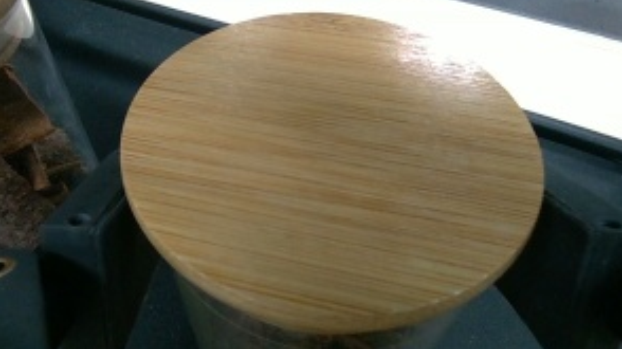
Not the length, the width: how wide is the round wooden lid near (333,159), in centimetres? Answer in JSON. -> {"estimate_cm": 5.4}
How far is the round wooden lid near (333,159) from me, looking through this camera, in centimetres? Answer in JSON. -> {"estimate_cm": 6.1}
